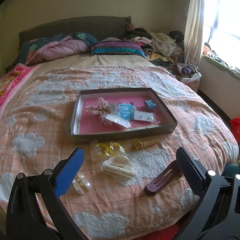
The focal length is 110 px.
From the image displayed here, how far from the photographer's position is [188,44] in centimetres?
130.8

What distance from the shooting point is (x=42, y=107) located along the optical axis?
0.362 m

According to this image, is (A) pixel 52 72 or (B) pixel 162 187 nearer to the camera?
(B) pixel 162 187

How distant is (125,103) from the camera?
0.433m

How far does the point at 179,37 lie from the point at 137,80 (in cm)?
183.6

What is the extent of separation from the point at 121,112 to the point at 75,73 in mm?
464

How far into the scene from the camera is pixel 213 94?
1292 mm

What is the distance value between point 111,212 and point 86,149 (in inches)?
6.44

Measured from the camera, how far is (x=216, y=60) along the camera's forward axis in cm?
110.4

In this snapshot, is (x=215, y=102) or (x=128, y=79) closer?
(x=128, y=79)

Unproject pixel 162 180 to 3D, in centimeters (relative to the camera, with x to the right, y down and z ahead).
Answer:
(9.2, 13.9, 21.9)

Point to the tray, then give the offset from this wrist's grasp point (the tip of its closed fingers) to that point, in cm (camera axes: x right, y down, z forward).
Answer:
[166, 109], offset (14.9, -6.9, 23.7)

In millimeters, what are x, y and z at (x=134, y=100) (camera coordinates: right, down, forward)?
(58, -81, 451)

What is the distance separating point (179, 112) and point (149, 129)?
202 millimetres

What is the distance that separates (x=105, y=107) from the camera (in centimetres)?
36.2

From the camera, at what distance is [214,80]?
1.201 metres

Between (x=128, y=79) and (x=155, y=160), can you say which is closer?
(x=155, y=160)

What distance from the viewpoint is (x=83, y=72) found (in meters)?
0.643
